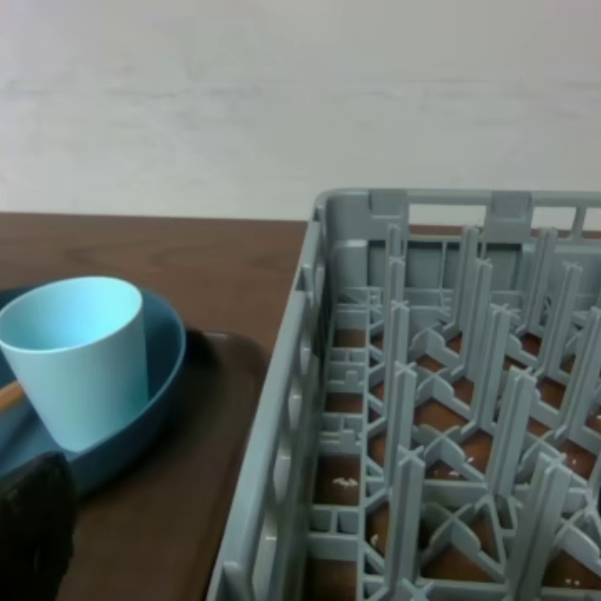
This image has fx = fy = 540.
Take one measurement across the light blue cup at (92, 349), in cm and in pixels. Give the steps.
Actual size ~ 6.7 cm
Endpoints: (24, 388), (140, 322)
Size in pixels = sqrt((140 - 24)**2 + (388 - 322)**2) = 133 px
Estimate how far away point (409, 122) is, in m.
0.555
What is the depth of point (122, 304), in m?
0.315
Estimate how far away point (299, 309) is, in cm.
21.9
